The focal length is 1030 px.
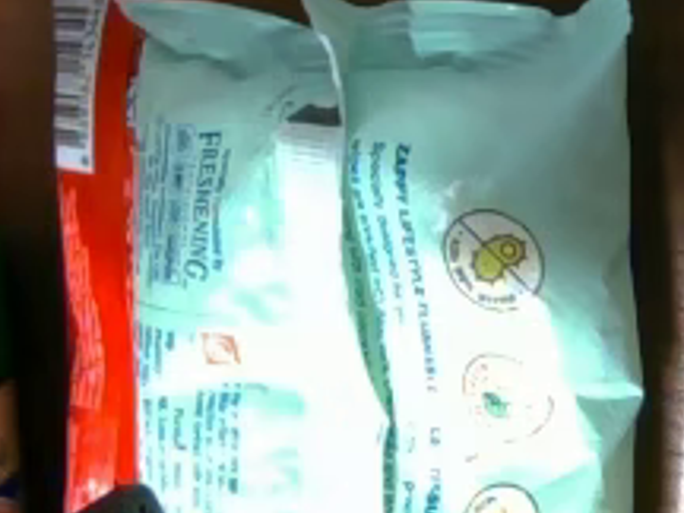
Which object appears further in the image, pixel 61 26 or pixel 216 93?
pixel 61 26

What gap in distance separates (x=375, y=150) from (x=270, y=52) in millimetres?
25

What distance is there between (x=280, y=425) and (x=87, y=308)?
0.059 metres

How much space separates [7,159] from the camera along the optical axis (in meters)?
0.214

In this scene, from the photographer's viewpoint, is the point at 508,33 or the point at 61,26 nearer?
the point at 508,33

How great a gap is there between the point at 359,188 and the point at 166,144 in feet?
0.121

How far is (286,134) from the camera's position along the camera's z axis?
0.133 m

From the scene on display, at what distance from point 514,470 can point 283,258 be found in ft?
0.129

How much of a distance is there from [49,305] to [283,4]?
0.082 meters

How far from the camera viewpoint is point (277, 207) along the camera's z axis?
5.26 inches

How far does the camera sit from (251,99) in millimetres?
138

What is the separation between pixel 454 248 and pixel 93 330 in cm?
8.8

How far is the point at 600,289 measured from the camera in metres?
0.116

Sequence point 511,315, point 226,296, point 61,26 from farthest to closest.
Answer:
point 61,26 → point 226,296 → point 511,315

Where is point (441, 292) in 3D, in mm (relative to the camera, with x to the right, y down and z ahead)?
(12, 4, 123)

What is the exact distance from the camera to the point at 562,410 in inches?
4.81

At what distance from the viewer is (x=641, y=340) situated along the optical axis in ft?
0.427

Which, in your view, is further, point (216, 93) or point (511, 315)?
point (216, 93)

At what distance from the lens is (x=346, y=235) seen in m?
0.128

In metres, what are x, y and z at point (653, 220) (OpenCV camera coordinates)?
(0.040, -0.004, 0.127)

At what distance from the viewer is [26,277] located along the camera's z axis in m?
0.215

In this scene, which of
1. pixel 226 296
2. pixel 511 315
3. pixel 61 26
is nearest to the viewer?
pixel 511 315

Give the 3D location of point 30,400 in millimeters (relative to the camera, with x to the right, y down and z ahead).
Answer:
(-58, 27, 220)
